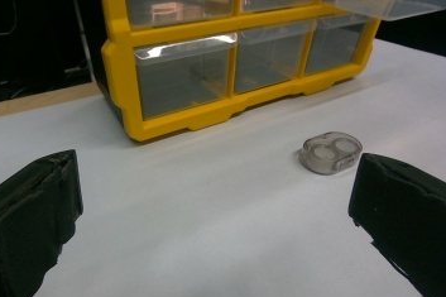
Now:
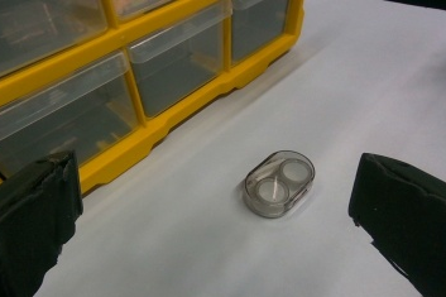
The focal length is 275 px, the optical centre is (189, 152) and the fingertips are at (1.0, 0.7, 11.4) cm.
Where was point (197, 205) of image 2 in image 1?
[261, 156]
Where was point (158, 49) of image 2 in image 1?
[258, 38]
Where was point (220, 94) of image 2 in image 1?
[289, 94]
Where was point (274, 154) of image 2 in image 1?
[330, 133]
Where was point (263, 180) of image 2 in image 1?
[318, 145]
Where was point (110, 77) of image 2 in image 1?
[223, 47]
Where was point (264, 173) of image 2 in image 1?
[320, 142]
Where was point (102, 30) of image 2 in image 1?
[228, 15]
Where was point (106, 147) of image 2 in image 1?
[197, 104]
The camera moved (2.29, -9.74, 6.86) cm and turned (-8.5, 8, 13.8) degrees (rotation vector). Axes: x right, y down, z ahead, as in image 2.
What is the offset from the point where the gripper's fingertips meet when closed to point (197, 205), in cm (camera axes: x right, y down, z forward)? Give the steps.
In image 1: (261, 156)
Lens distortion: small
Corrected for the turn = (261, 156) rotated by (8.5, -8, -13.8) degrees = (216, 103)
Disparity in y = 103 - 205 = -102 px
Pixels from centre = 103 - 152 = -49 px
Depth = (focal length × move down - pixels from centre × move ahead) / disparity = (275 × (-9.74) - (-49) × 6.86) / (-102) = (-2678.5 - (-336.14)) / (-102) = -2342.36 / (-102) = 23.0 cm
Right of the camera = (x - centre x) × depth / focal length = (197 - 189) × 23.0 / 275 = 0.7 cm
Down from the camera = (y - centre y) × depth / focal length = (205 - 152) × 23.0 / 275 = 4.4 cm
Offset = (right, down, depth) - fingertips = (0.7, 4.4, 23.0) - (1.0, 0.7, 11.4) = (-0.3, 3.7, 11.6) cm
Is that point where the fingertips would close? no
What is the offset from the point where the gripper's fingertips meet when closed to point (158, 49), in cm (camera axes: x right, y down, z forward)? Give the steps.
In image 1: (258, 38)
Lens distortion: small
Corrected for the turn = (258, 38) rotated by (8.5, -8, -13.8) degrees = (187, -20)
Disparity in y = -20 - 49 = -69 px
Pixels from centre = -20 - 152 = -172 px
Depth = (focal length × move down - pixels from centre × move ahead) / disparity = (275 × (-9.74) - (-172) × 6.86) / (-69) = (-2678.5 - (-1179.92)) / (-69) = -1498.58 / (-69) = 21.7 cm
Right of the camera = (x - centre x) × depth / focal length = (158 - 189) × 21.7 / 275 = -2.4 cm
Down from the camera = (y - centre y) × depth / focal length = (49 - 152) × 21.7 / 275 = -8.1 cm
Offset = (right, down, depth) - fingertips = (-2.4, -8.1, 21.7) - (1.0, 0.7, 11.4) = (-3.4, -8.8, 10.3) cm
Is that point where the fingertips would close? no
